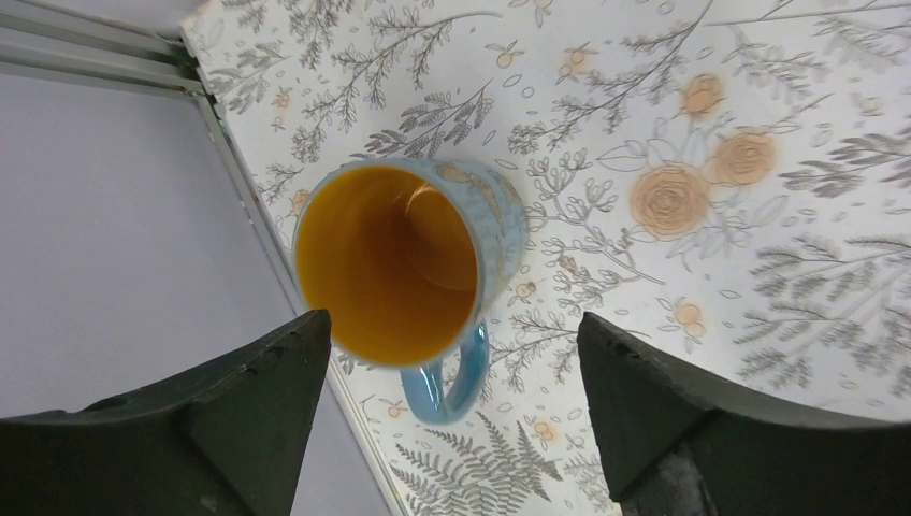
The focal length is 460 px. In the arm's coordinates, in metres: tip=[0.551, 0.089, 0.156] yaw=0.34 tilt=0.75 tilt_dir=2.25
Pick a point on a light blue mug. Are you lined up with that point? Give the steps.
Light blue mug: at (489, 219)
Going straight down, the gripper lands at: (473, 300)
Offset right in the picture: about 0.001 m
Offset up in the picture: about 0.028 m
Picture right, in the arm's axes = (cos(yaw), sin(yaw)) = (cos(0.34), sin(0.34)) = (0.943, 0.333)
Picture up, in the arm's axes = (-sin(yaw), cos(yaw)) = (-0.333, 0.943)
Move = offset right * picture right + offset up * picture up = 0.001 * (0.943, 0.333) + 0.028 * (-0.333, 0.943) = (-0.008, 0.027) m
Goal = tip + move = (0.551, 0.089) + (-0.008, 0.027) = (0.543, 0.116) m
Distance to move = sqrt((-0.008)^2 + 0.027^2) = 0.028 m
Lined up (within 0.02 m)? 0.028 >= 0.02, so no
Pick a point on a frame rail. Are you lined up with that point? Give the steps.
Frame rail: at (248, 204)
Going straight down, the gripper lands at: (473, 300)
Offset right in the picture: about -0.211 m
Offset up in the picture: about 0.026 m
Picture right, in the arm's axes = (cos(yaw), sin(yaw)) = (cos(0.34), sin(0.34)) = (0.943, 0.333)
Picture up, in the arm's axes = (-sin(yaw), cos(yaw)) = (-0.333, 0.943)
Move = offset right * picture right + offset up * picture up = -0.211 * (0.943, 0.333) + 0.026 * (-0.333, 0.943) = (-0.208, -0.046) m
Goal = tip + move = (0.551, 0.089) + (-0.208, -0.046) = (0.343, 0.043) m
Distance to move = sqrt((-0.208)^2 + (-0.046)^2) = 0.213 m
Lined up (within 0.02 m)? 0.213 >= 0.02, so no
